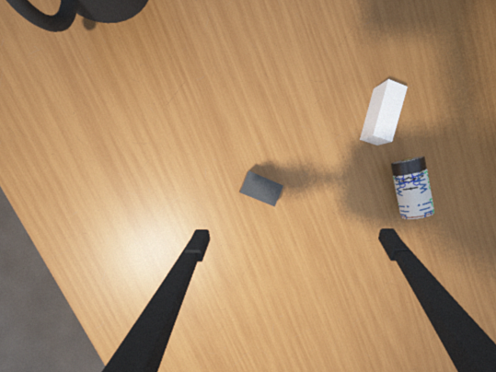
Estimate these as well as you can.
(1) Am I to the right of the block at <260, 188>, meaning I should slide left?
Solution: yes
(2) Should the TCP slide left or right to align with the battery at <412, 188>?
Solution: right
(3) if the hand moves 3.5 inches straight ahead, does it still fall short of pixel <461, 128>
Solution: yes
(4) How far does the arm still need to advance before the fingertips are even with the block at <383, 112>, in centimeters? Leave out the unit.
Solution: 14.9
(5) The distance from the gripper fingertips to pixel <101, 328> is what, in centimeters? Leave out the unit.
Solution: 23.0
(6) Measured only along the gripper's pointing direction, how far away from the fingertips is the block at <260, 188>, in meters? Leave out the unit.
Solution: 0.103
